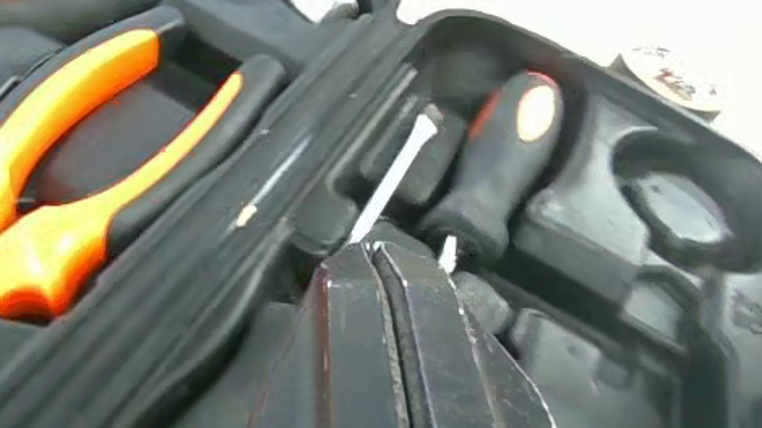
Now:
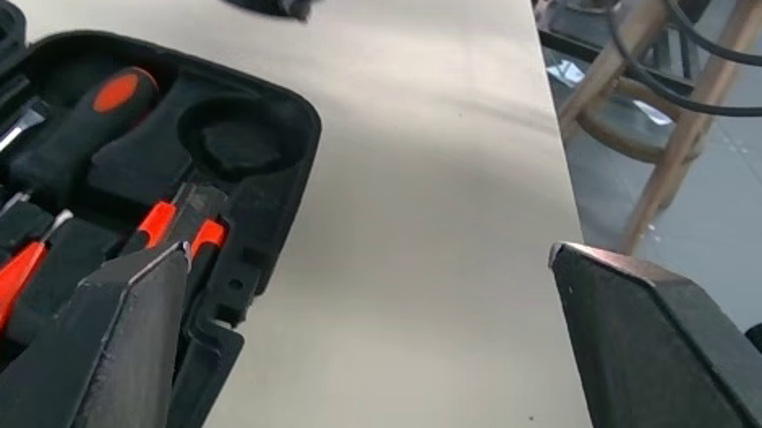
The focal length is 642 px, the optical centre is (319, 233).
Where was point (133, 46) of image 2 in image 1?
[530, 41]
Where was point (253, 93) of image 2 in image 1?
[684, 136]
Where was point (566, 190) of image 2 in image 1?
out of view
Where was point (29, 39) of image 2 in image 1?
[400, 10]
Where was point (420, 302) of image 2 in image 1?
out of view
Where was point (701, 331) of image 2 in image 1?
on the gripper
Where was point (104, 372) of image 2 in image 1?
on the gripper
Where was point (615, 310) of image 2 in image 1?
on the gripper
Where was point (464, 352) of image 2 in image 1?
out of view
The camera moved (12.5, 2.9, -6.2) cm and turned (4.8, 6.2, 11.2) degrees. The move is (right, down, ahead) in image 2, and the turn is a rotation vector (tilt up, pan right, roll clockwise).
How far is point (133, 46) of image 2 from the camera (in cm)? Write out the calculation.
Match in image 1: (530, 41)
Lens distortion: small
Without the rotation = (530, 41) rotated by (-4.8, -6.2, -11.2) degrees = (418, 73)
Disparity in x = 418 - 133 = 285 px
Pixels from centre = 418 - 319 = 99 px
Depth = (focal length × move right - pixels from centre × move ahead) / disparity = (642 × 12.5 - 99 × (-6.2)) / 285 = (8025 - (-613.8)) / 285 = 8638.8 / 285 = 30.3 cm
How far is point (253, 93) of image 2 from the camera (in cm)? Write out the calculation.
Match in image 1: (684, 136)
Lens distortion: small
Without the rotation = (684, 136) rotated by (-4.8, -6.2, -11.2) degrees = (575, 136)
Disparity in x = 575 - 253 = 322 px
Pixels from centre = 575 - 319 = 256 px
Depth = (focal length × move right - pixels from centre × move ahead) / disparity = (642 × 12.5 - 256 × (-6.2)) / 322 = (8025 - (-1587.2)) / 322 = 9612.2 / 322 = 29.9 cm
